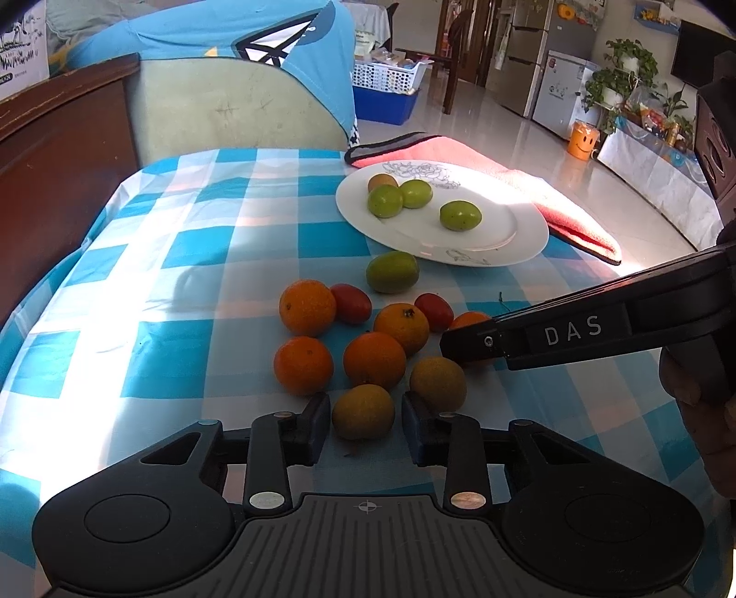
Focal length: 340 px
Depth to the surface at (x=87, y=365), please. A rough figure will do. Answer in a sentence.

The surface at (x=87, y=365) lies at roughly 17cm from the camera.

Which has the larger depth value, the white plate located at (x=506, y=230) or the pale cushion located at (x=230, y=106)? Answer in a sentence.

Ranking the white plate located at (x=506, y=230) and the pale cushion located at (x=230, y=106) by depth, the farther comes out as the pale cushion.

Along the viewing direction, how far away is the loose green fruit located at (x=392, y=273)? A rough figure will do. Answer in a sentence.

The depth of the loose green fruit located at (x=392, y=273) is 22cm.

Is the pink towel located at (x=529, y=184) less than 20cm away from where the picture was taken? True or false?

False

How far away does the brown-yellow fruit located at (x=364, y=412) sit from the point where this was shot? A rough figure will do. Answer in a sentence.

The camera is separated from the brown-yellow fruit located at (x=364, y=412) by 15cm.

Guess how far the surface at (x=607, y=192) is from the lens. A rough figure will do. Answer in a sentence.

The distance from the camera to the surface at (x=607, y=192) is 150cm.

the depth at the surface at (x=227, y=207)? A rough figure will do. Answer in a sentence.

Judging by eye, the surface at (x=227, y=207) is 31cm from the camera.

